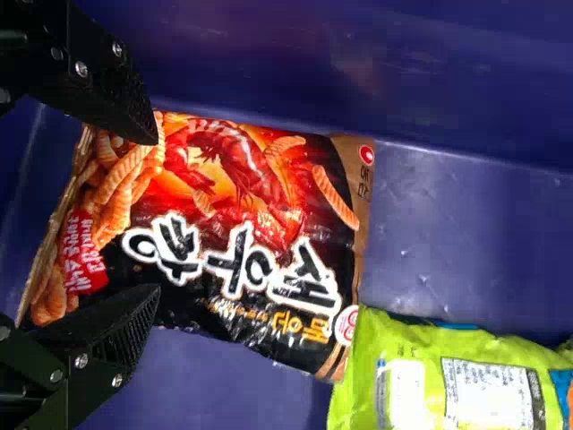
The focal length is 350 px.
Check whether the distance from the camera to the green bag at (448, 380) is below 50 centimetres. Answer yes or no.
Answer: yes
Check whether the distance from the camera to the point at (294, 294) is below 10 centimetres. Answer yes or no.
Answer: no
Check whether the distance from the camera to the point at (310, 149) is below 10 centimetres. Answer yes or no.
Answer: no
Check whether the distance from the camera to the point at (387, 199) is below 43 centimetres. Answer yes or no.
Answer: yes
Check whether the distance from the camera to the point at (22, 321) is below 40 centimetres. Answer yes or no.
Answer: yes
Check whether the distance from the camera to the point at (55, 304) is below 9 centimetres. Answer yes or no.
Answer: no
